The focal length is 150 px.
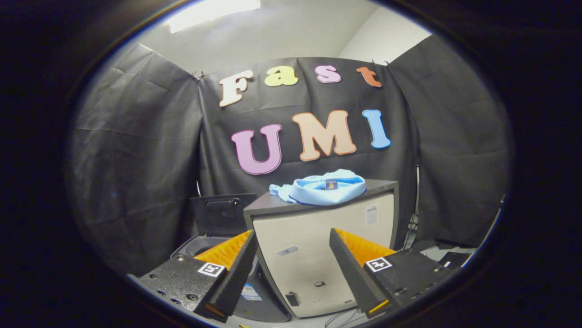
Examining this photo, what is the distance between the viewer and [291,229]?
1.010 ft

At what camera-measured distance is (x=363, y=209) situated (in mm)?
310

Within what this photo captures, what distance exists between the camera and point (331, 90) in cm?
85.9

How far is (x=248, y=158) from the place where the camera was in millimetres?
851

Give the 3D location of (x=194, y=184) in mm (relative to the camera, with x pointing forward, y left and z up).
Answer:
(772, 596, -135)

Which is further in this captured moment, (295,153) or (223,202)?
(295,153)

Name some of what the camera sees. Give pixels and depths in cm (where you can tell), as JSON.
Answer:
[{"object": "light blue garment", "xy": [323, 187]}, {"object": "dark top-loading washing machine", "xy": [201, 246], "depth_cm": 50.2}]

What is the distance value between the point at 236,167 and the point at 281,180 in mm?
290

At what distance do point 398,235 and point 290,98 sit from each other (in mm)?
1467

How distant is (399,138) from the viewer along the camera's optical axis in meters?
0.835

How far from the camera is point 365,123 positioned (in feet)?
2.768

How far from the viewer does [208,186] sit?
844mm

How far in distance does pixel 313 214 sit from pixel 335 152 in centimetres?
59.3

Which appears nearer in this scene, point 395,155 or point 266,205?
point 266,205

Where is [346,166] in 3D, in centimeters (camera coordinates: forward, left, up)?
(82.8, -32.2, -1.8)

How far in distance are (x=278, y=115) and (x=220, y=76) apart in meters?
0.704

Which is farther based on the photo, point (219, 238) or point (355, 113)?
point (355, 113)

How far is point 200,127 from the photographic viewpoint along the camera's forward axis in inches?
34.32
